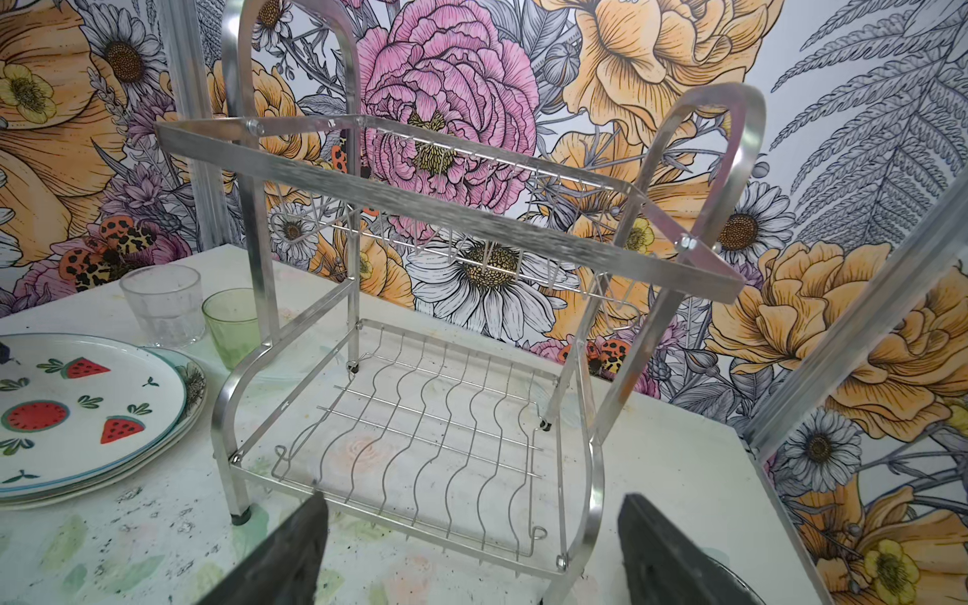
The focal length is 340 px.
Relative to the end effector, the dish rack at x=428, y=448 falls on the left.
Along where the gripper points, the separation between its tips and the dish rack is 267 mm.
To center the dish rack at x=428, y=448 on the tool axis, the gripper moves 56 mm left and 254 mm down.
